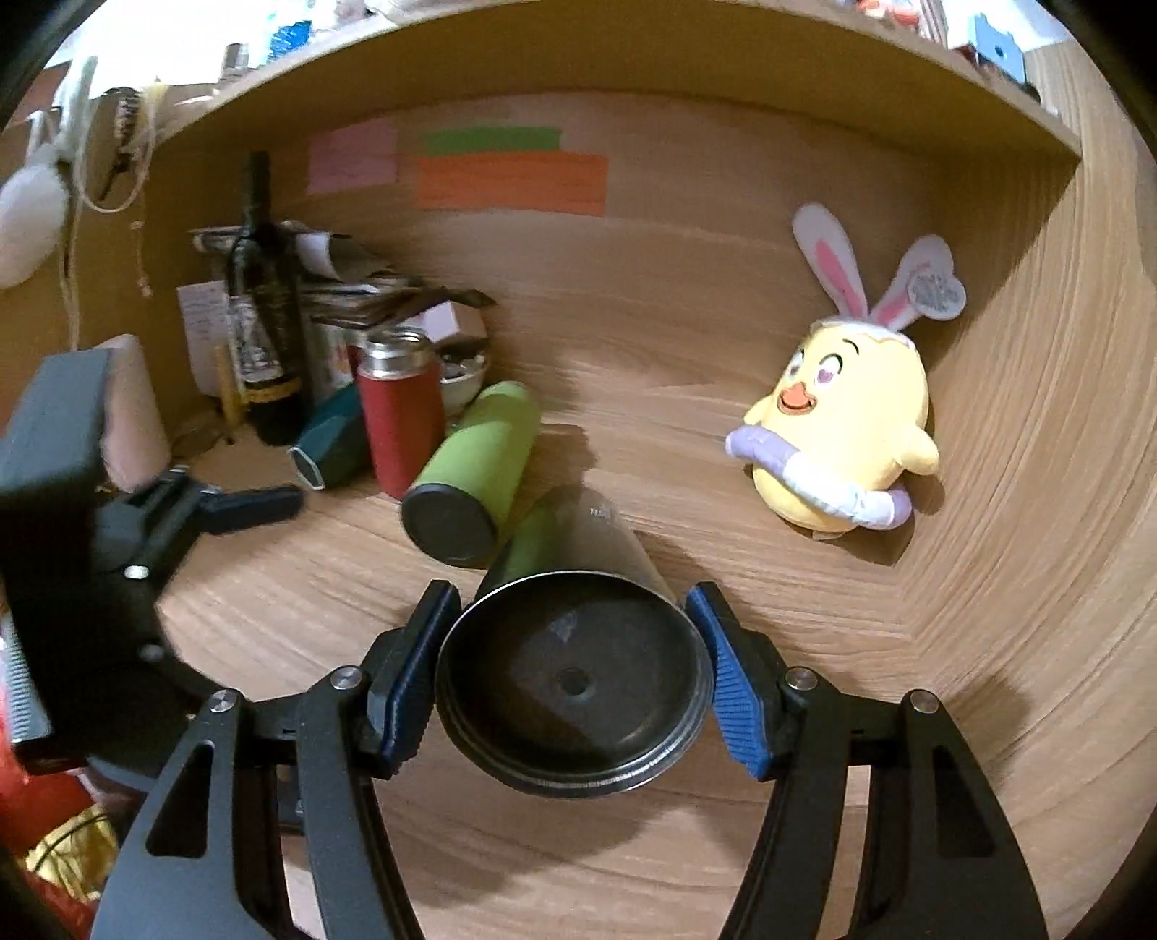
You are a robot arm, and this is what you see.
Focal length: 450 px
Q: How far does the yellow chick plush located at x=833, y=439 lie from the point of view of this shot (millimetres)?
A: 273 millimetres
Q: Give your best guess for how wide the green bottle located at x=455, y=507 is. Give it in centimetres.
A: 6.3 centimetres
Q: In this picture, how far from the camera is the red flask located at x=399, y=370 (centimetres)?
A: 28.4 centimetres
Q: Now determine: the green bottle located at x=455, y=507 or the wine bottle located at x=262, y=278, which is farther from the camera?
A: the wine bottle
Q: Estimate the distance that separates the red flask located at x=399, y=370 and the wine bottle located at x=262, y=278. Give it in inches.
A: 7.7 inches
